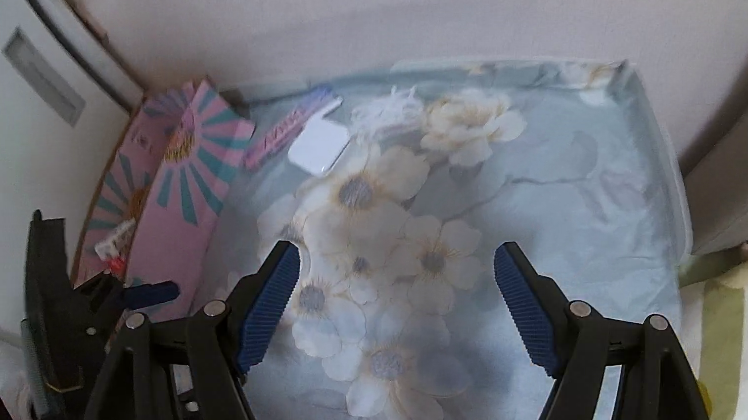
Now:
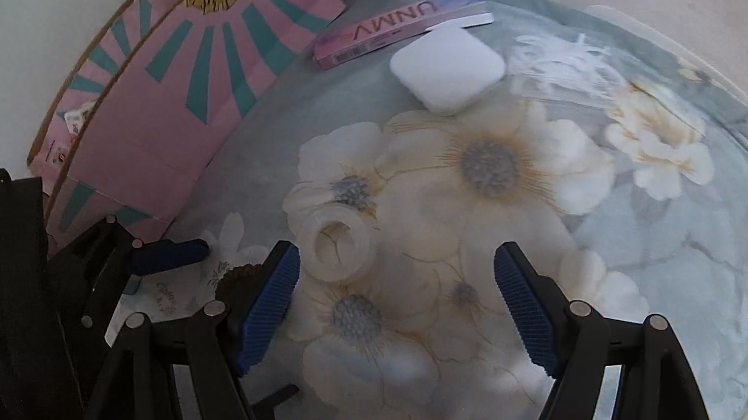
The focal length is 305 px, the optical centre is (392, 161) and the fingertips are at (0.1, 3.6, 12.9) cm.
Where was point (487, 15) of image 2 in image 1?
[335, 101]
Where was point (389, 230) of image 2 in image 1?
[312, 245]
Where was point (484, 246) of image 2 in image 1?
[362, 235]
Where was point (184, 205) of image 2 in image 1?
[199, 279]
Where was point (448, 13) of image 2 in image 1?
[312, 110]
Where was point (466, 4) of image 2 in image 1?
[320, 99]
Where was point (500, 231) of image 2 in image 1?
[368, 224]
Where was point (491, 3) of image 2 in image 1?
[336, 91]
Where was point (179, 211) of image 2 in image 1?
[197, 283]
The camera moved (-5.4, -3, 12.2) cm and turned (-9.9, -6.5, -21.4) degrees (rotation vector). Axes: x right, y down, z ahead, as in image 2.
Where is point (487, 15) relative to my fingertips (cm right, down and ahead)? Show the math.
Same point in image 1: (335, 101)
Lens distortion: too large to triangulate
Depth by eye ~ 18.6 cm
Right of the camera ~ 6.5 cm
Down from the camera ~ -10.2 cm
Offset = (right, down, depth) - fingertips = (6.5, -10.2, 18.6) - (0.1, 3.6, 12.9) = (6.4, -13.8, 5.7) cm
Is that point where the fingertips would close? no
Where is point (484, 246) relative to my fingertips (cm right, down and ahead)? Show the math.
Same point in image 1: (362, 235)
Lens distortion: too large to triangulate
Depth by eye ~ 13.7 cm
Right of the camera ~ 4.4 cm
Down from the camera ~ 4.1 cm
Offset = (right, down, depth) - fingertips = (4.4, 4.1, 13.7) - (0.1, 3.6, 12.9) = (4.3, 0.5, 0.8) cm
Is that point where the fingertips would close? maybe
